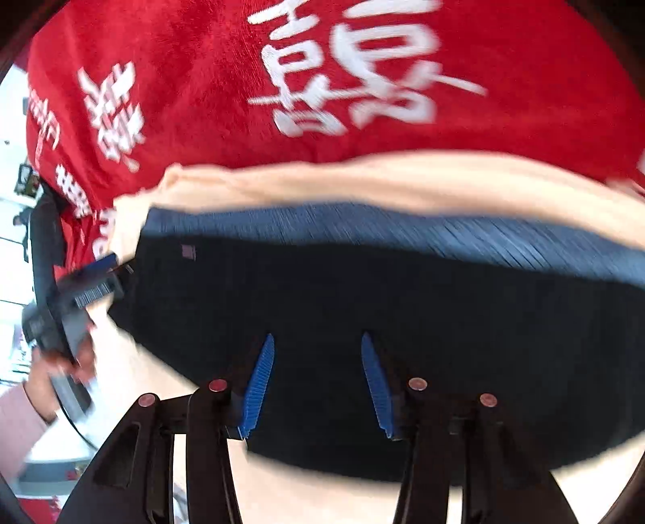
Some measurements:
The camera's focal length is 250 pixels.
Operator: camera to the surface at (521, 283) distance pls
In millimeters, please. Just the number.
Robot: 118
Operator: What's the straight distance from the surface at (381, 93) over to the surface at (192, 366)? In millimeters, please. Just the number.
Robot: 279
Operator: The surface at (132, 170) and the surface at (163, 362): which of them is farther from the lens?
Robot: surface at (132, 170)
Operator: is the surface at (381, 93) more distant from the lens than the surface at (411, 434)
Answer yes or no.
Robot: Yes.
